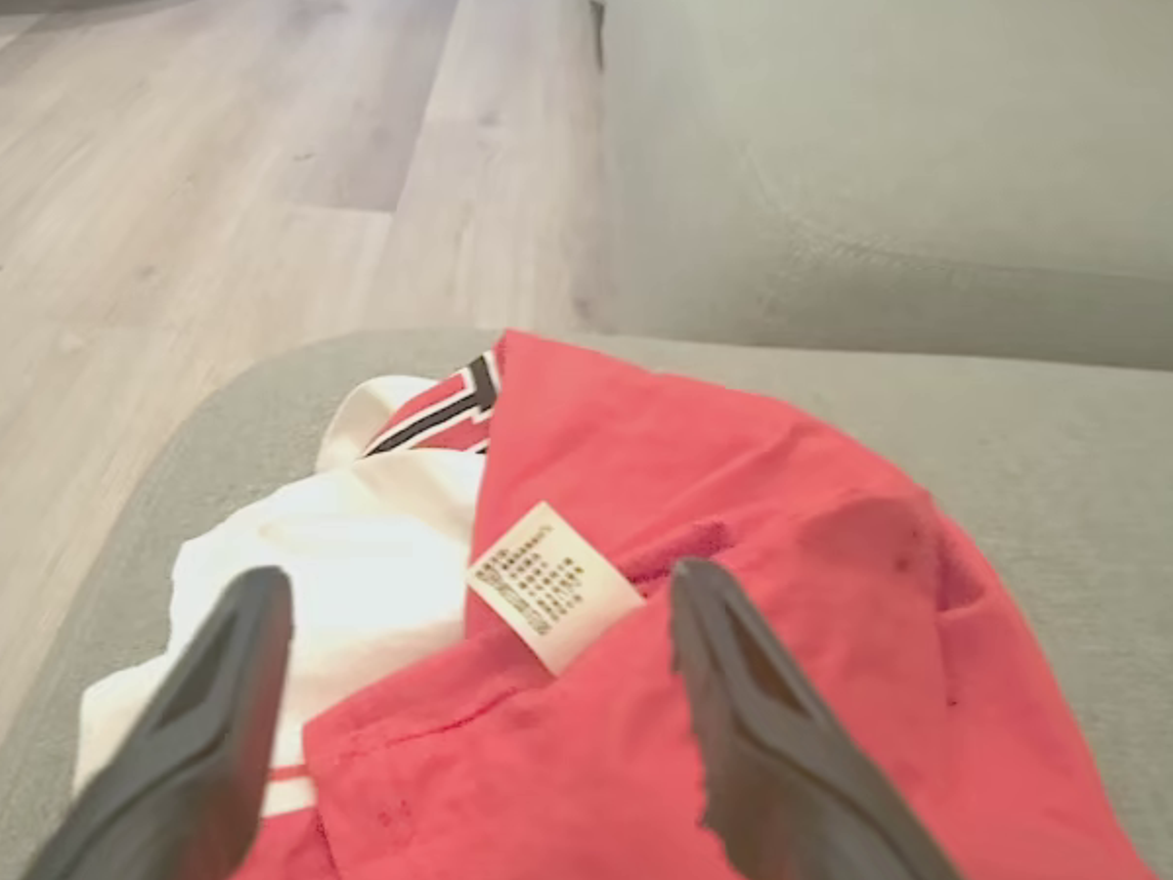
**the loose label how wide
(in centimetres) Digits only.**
3.0

